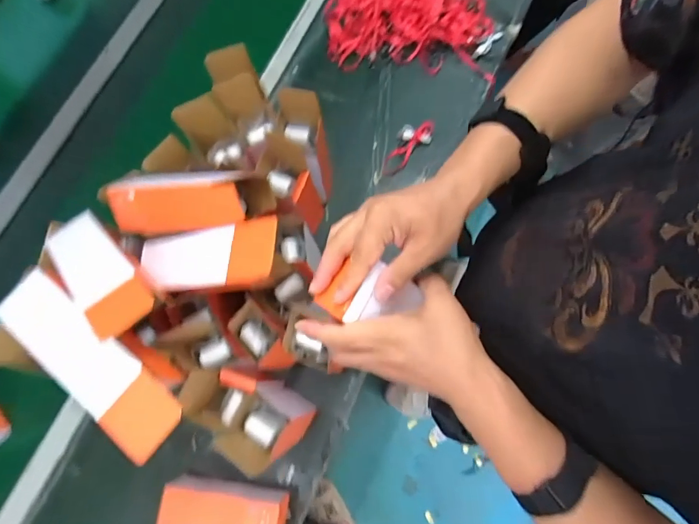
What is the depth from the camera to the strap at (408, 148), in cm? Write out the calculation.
Edge pixels: (384, 172), (434, 123)
Real size across the view ≈ 13.6 cm
Apparent size = √((434 - 384)² + (172 - 123)²) = 70 px
Focal length ≈ 420 px
Depth = focal length × real size / apparent size = 420 × 13.6 / 70 = 81.6 cm
